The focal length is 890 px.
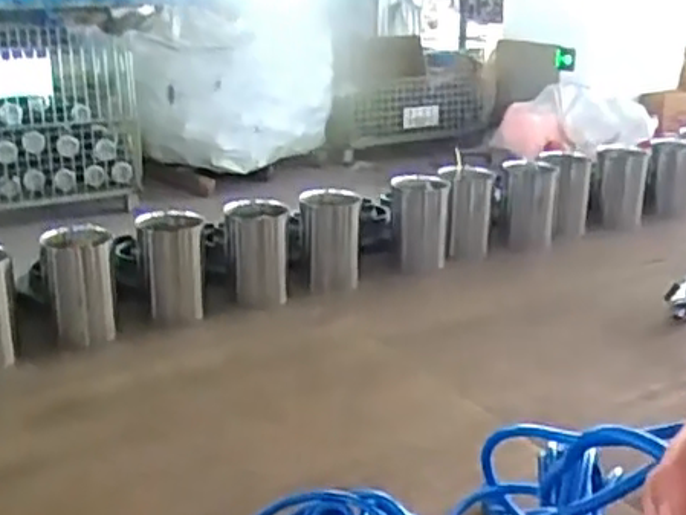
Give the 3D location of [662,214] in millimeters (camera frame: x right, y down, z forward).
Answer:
(644, -86, 1803)

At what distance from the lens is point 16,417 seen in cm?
96.5

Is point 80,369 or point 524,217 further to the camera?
point 524,217

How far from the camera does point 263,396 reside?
99.6 centimetres

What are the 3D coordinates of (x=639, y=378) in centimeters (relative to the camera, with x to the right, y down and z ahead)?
(35.6, 14.5, 107.9)

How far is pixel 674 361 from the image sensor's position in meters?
1.118

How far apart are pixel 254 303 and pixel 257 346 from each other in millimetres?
189

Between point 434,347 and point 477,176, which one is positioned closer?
point 434,347

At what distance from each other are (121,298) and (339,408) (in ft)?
1.661

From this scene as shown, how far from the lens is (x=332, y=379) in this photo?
1.028 m

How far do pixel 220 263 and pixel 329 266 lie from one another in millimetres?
166

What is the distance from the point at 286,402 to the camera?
98.4 cm

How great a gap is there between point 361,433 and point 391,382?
0.117 meters

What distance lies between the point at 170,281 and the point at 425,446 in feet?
1.481

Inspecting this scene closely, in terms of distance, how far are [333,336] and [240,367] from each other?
14.7cm

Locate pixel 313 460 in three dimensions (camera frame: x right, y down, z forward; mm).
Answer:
(-28, 199, 876)

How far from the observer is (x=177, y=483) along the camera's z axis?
0.849 metres

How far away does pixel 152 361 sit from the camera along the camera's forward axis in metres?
1.064

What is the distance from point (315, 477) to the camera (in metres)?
0.860

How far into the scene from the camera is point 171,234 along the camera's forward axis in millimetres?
1159

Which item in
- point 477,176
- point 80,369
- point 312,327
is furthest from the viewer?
point 477,176

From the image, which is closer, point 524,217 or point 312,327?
point 312,327

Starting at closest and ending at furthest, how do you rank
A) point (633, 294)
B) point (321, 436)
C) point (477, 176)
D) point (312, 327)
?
point (321, 436)
point (312, 327)
point (633, 294)
point (477, 176)
